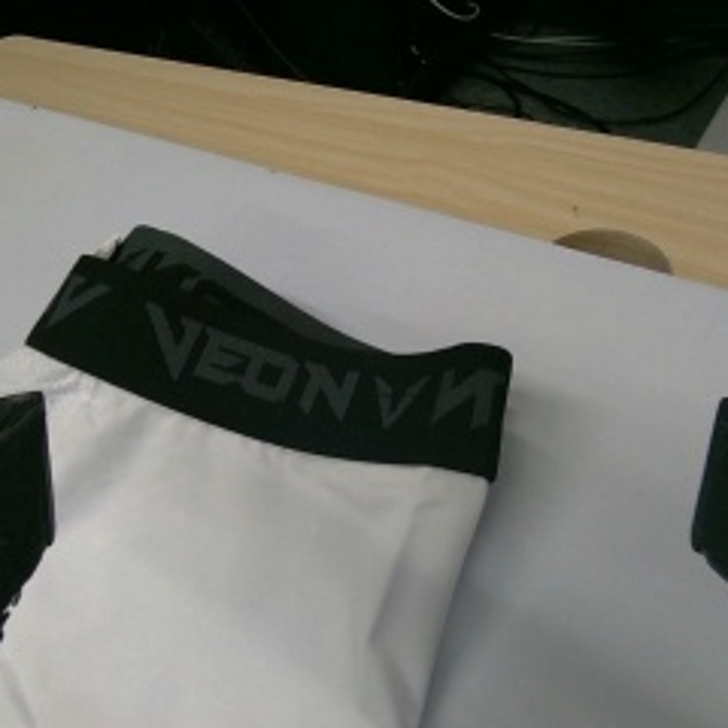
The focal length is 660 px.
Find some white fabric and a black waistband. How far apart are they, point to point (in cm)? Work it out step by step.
White fabric: at (241, 583), depth ≈ 18.3 cm
Black waistband: at (332, 401), depth ≈ 18.8 cm
Difference across the image ≈ 5.6 cm
Depth difference = 18.8 - 18.3 = 0.5 cm
Straight-line distance = √(difference across the image² + depth difference²) = √(5.6² + 0.5²) = 5.6 cm
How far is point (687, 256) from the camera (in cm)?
24.5
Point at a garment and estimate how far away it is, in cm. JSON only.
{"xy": [277, 453], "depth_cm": 19.5}
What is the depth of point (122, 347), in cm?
20.1
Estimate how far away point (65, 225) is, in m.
0.320
